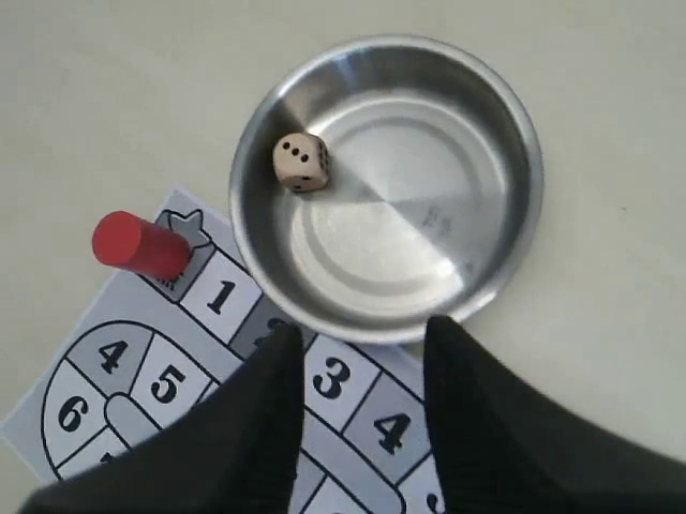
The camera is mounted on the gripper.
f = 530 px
Given a maximum jaw aperture of 1.4 cm, is the die seen at <301, 155> too wide to be grasped between the jaws?
A. Yes
B. No
Answer: A
If the die seen at <301, 155> stays put, which way does the steel bowl seen at <420, 225> go to reach it, right or left?
A. left
B. right
Answer: A
